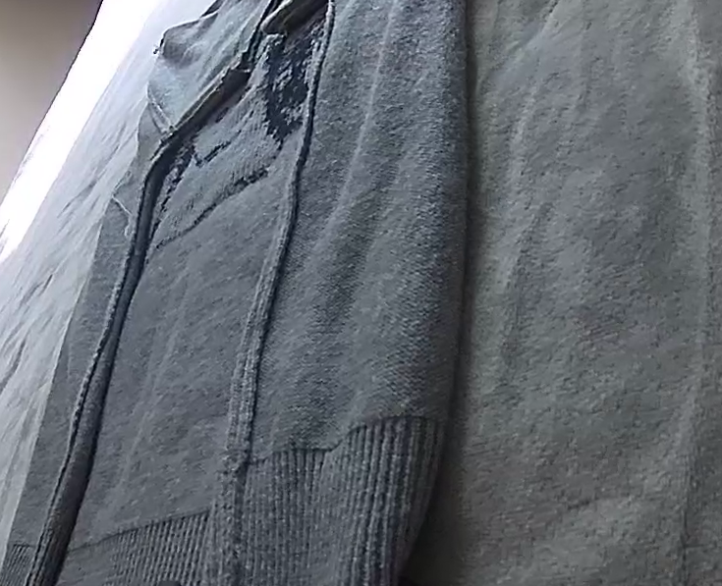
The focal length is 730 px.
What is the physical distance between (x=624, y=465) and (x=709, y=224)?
4.8cm

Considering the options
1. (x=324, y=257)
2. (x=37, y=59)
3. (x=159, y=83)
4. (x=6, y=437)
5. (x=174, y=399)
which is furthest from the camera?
(x=37, y=59)

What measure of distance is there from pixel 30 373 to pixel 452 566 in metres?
0.429

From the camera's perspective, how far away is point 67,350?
38.2 cm

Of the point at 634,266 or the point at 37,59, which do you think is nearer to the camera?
the point at 634,266

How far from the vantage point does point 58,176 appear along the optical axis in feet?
2.959

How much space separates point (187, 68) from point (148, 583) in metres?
0.419

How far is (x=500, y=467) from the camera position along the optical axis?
13.6 centimetres

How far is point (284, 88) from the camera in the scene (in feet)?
1.085

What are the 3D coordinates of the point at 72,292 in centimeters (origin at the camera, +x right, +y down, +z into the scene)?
(-20.4, -0.5, 48.9)

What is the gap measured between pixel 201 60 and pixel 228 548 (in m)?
0.409

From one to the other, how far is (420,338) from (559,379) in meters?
0.037

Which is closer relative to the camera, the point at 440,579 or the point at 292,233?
the point at 440,579

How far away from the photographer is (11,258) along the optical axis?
91.1 cm

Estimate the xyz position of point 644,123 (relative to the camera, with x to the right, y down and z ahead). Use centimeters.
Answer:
(6.2, -3.9, 14.9)

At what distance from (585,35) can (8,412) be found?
0.464 m

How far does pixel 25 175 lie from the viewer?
4.355 ft

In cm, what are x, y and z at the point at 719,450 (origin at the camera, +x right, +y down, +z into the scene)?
(5.7, 2.2, 10.2)

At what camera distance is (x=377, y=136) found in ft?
0.716

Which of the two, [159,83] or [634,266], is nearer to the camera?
[634,266]

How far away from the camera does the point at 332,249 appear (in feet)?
0.697

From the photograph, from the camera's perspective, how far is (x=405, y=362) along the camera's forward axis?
16.1cm

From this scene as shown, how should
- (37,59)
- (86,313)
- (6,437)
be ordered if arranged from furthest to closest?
(37,59), (6,437), (86,313)
